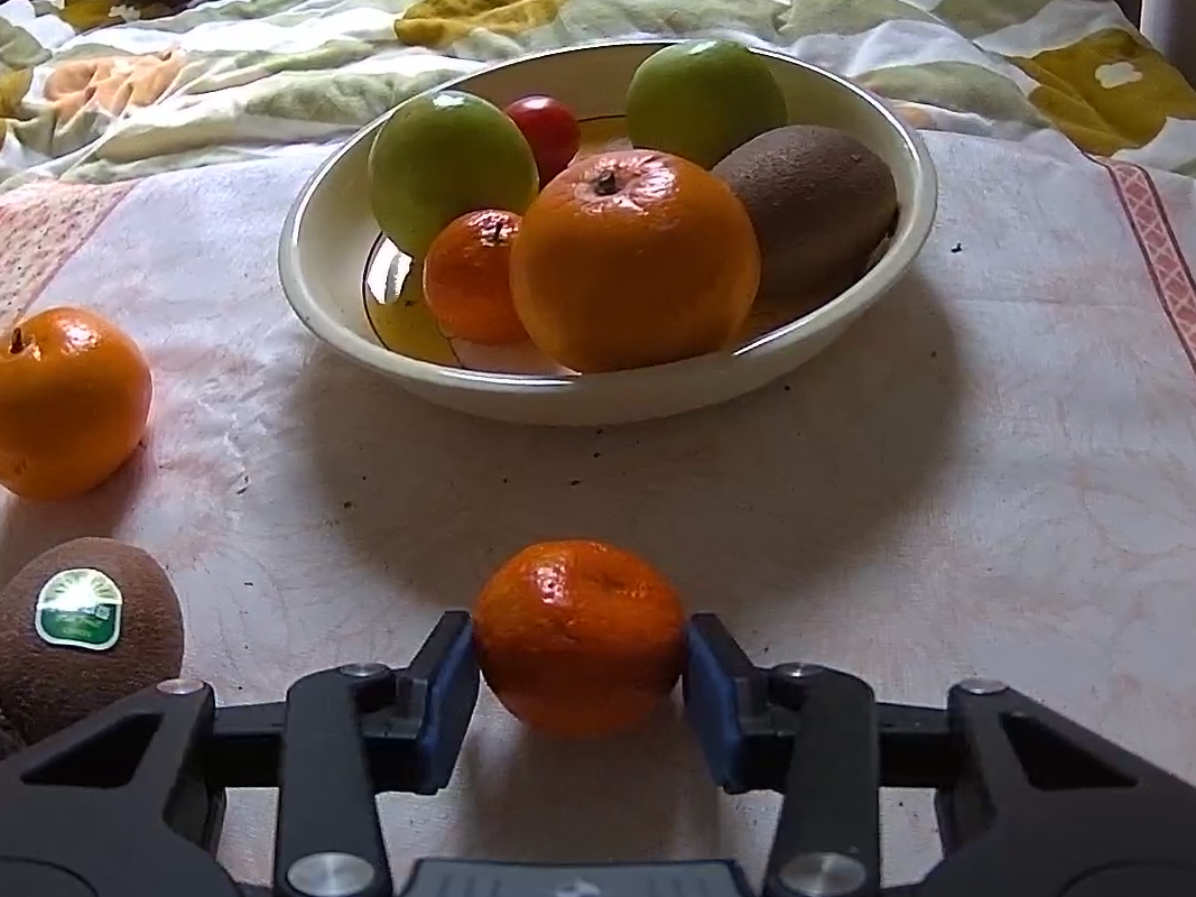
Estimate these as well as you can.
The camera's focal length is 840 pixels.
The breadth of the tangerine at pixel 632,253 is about six centimetres.
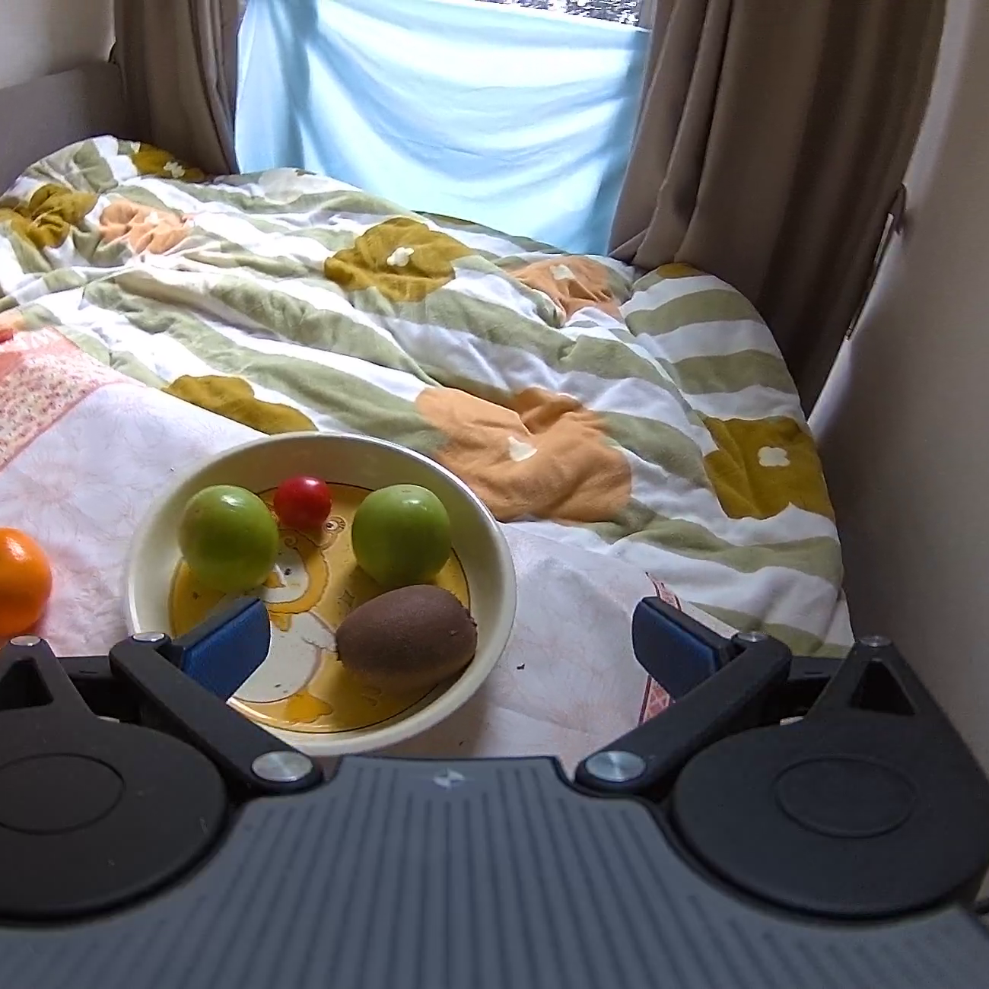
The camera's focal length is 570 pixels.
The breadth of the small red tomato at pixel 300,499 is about three centimetres.
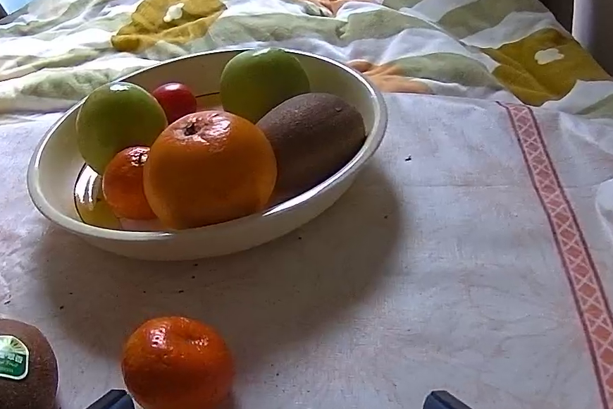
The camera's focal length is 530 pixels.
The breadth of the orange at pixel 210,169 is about six centimetres.
